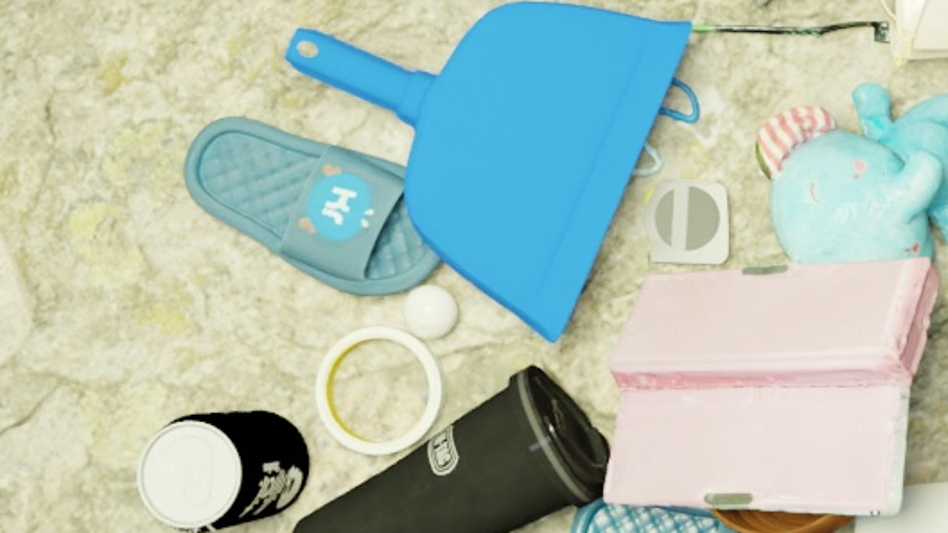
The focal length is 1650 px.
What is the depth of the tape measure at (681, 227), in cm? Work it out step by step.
Opposite edges: (643, 222), (729, 222)
Real size parallel to the image plane ≈ 6.3 cm
Size in pixels = 729 − 643 = 86 px
Depth = focal length × real size / size in pixels = 1650 × 6.3 / 86 = 120.9 cm
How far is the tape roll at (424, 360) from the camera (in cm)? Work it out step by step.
Opposite edges: (379, 326), (379, 457)
Real size parallel to the image plane ≈ 9.7 cm
Size in pixels = 457 − 326 = 131 px
Depth = focal length × real size / size in pixels = 1650 × 9.7 / 131 = 122.2 cm
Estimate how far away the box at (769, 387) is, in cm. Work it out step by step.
Opposite edges: (611, 366), (919, 366)
Real size parallel to the image plane ≈ 20.6 cm
Size in pixels = 919 − 611 = 308 px
Depth = focal length × real size / size in pixels = 1650 × 20.6 / 308 = 110.4 cm
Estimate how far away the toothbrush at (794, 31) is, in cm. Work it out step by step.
Opposite edges: (695, 23), (888, 33)
Real size parallel to the image plane ≈ 14.3 cm
Size in pixels = √((888 − 695)² + (33 − 23)²) = 193 px
Depth = focal length × real size / size in pixels = 1650 × 14.3 / 193 = 122.3 cm
